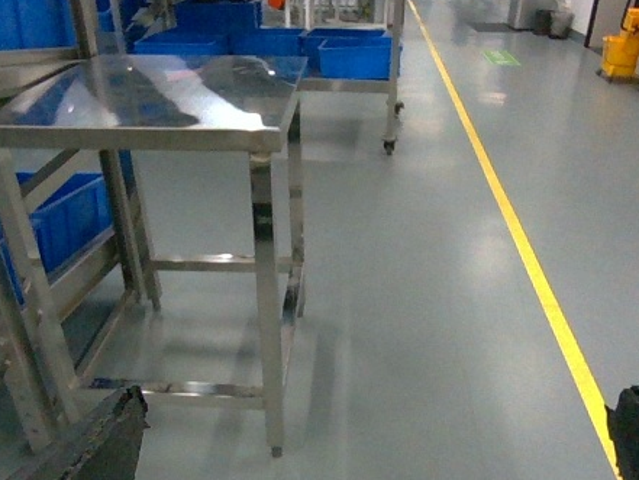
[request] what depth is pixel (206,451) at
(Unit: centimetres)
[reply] 134
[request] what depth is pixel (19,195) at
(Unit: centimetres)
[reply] 107
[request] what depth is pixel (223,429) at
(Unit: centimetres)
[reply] 140
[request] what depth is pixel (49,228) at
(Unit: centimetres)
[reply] 150
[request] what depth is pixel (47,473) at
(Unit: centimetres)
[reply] 7
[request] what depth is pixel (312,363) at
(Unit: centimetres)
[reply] 163
